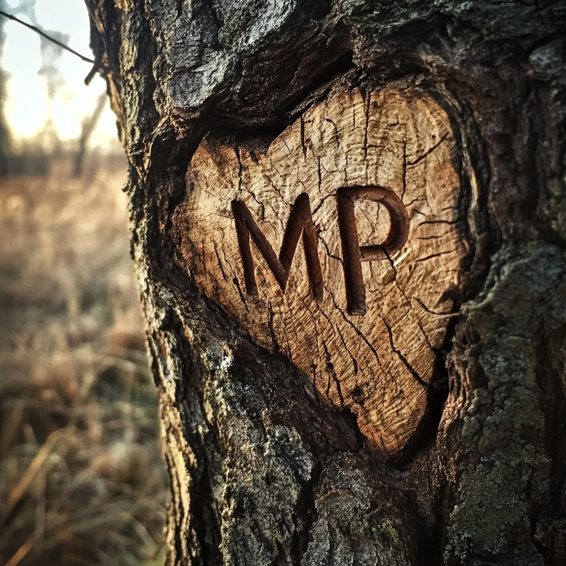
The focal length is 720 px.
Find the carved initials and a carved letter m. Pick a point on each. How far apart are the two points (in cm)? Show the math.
Carved initials: pixel (310, 242), depth ≈ 40.6 cm
Carved letter m: pixel (287, 245), depth ≈ 41.5 cm
Difference across the image ≈ 1.3 cm
Depth difference = 41.5 − 40.6 = 0.9 cm
Total distance = √(difference across the image² + depth difference²) = √(1.3² + 0.9²) = 1.6 cm
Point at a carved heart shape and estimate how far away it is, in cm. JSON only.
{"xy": [391, 278], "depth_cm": 38.3}
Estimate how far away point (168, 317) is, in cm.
45.0
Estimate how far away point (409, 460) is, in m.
0.41
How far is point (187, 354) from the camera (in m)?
0.45
